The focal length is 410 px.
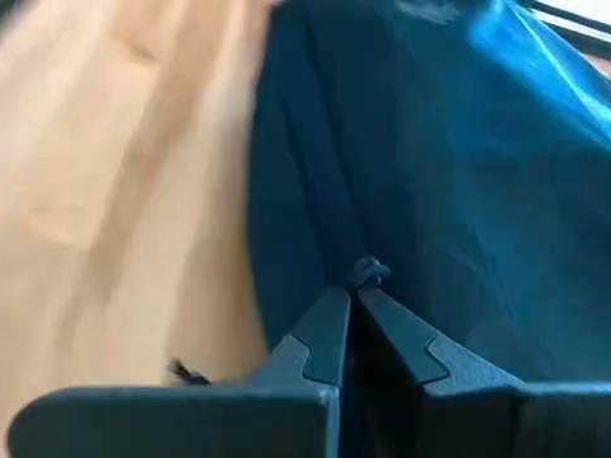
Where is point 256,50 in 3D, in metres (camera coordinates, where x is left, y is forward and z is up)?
(0.038, 0.320, 0.139)

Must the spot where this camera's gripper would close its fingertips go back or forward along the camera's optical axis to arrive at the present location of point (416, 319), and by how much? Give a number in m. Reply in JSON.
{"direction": "back", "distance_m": 0.029}

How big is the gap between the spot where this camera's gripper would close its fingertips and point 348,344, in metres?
0.033

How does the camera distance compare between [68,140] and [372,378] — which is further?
[68,140]

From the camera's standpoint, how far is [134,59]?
0.279 m

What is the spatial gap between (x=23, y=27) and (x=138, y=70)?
3.05 inches

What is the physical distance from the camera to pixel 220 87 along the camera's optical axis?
0.934ft

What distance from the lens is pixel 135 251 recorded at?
0.199 metres

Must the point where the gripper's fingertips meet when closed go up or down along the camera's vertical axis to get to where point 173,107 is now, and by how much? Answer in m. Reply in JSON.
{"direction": "up", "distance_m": 0.096}

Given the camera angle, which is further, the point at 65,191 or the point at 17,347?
the point at 65,191

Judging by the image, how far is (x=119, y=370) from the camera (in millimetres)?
167

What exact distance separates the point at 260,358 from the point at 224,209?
0.274 feet

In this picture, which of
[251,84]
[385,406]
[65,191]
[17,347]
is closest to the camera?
[385,406]

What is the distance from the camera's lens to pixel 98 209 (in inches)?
8.14

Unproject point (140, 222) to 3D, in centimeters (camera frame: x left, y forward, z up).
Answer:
(8.3, 20.9, 0.3)

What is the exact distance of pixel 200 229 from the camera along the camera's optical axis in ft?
0.706

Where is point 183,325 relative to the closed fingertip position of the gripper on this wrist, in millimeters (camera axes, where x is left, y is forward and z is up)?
(67, 75, -24)

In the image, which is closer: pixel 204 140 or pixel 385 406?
pixel 385 406

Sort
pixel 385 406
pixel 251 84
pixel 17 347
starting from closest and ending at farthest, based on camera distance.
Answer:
pixel 385 406 → pixel 17 347 → pixel 251 84

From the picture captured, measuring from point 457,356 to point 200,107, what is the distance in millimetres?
244

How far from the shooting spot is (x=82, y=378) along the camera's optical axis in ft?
0.530

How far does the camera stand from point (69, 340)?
0.169m

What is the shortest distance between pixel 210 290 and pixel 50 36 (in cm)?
21.1

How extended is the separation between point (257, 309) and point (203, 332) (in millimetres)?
28

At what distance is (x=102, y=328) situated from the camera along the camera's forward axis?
17.4 centimetres

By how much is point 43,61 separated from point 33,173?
0.302 feet

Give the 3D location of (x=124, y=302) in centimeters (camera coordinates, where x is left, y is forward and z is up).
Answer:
(8.0, 18.3, -3.2)
